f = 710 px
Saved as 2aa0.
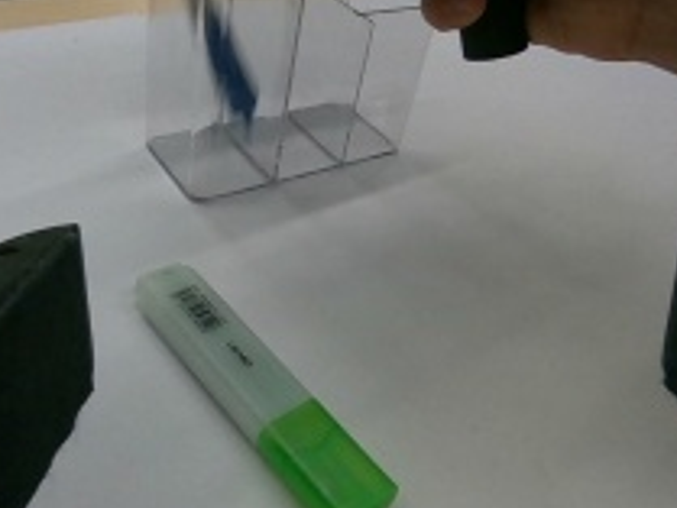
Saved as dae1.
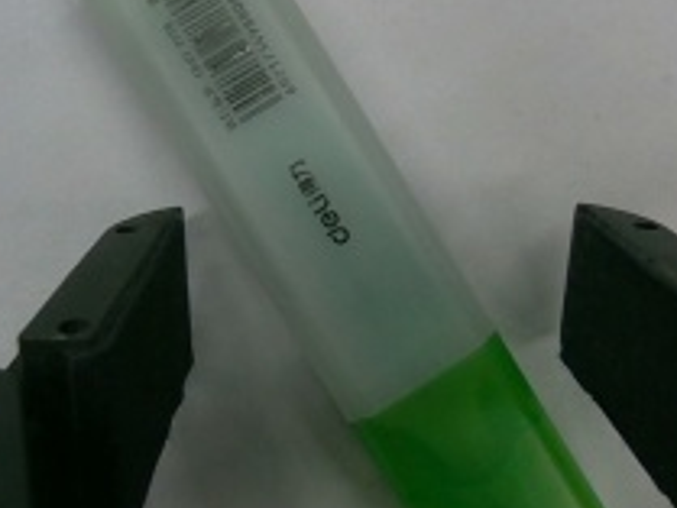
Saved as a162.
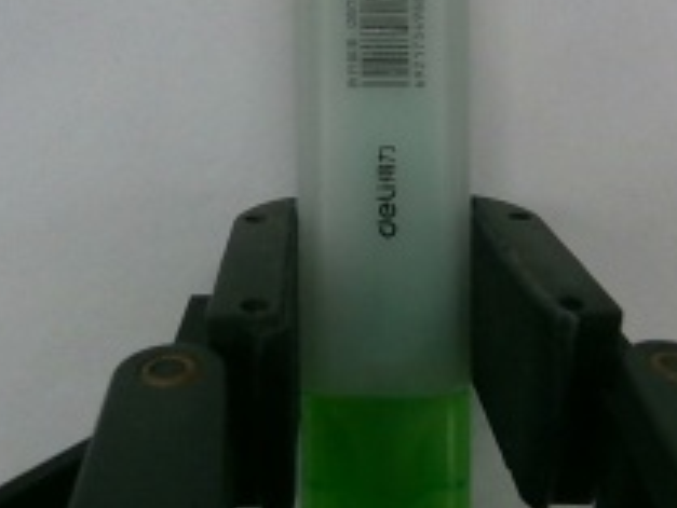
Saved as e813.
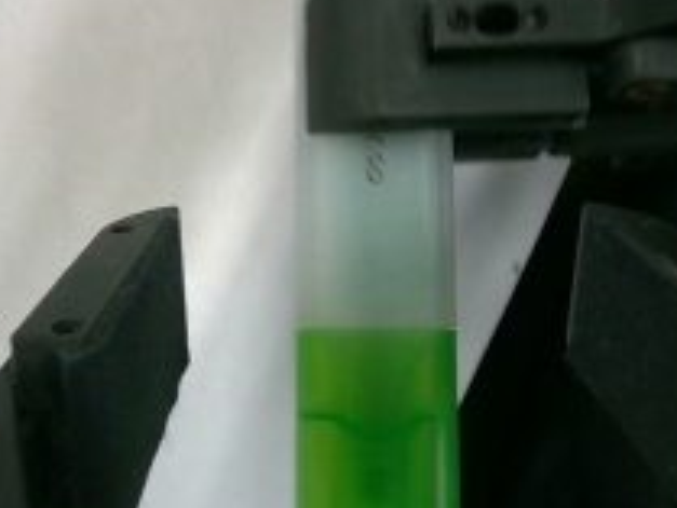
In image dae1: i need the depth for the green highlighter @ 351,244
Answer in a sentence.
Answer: It's about 3.7 inches away.
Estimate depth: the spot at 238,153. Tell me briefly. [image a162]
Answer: Looks like 4.4 inches.
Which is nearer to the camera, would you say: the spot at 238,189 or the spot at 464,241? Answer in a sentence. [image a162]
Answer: The spot at 464,241 sits closer.
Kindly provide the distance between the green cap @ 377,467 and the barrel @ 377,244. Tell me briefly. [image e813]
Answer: 1.1 inches
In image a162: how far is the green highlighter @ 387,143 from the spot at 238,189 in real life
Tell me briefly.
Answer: 1.5 inches
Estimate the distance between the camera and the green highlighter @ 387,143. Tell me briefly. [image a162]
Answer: About 3.3 inches from the camera.
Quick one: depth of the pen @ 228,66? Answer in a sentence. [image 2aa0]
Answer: It's roughly 11.1 inches from the lens.
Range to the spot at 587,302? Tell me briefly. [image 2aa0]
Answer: Roughly 12.6 inches from the viewpoint.
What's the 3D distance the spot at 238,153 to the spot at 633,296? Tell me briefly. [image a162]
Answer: Roughly 2.7 inches.
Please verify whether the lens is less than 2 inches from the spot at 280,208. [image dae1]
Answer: no
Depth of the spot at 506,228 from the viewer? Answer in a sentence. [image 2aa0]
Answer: The camera is 13.8 inches from the spot at 506,228.
